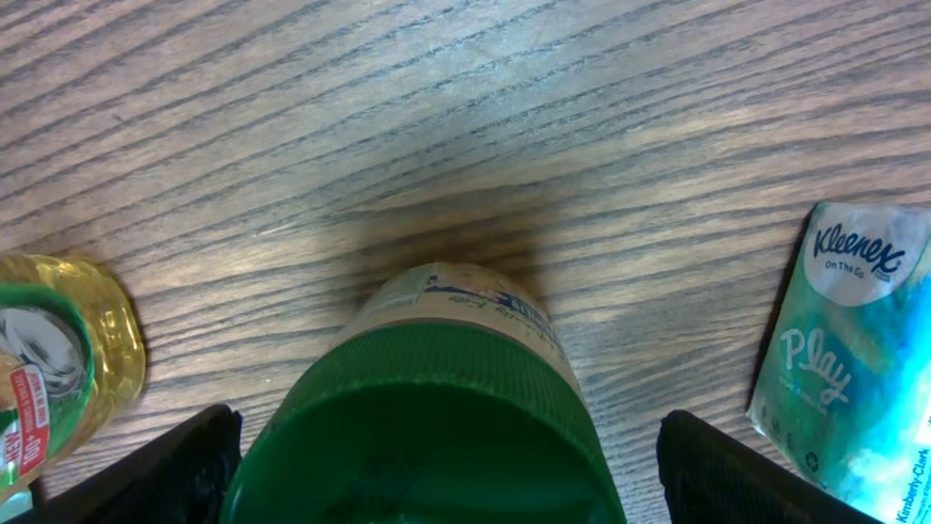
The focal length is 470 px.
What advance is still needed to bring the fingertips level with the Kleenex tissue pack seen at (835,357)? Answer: 2.8 cm
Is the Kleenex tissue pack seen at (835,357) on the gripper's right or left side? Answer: right
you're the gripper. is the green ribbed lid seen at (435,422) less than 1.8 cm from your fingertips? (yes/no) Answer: no
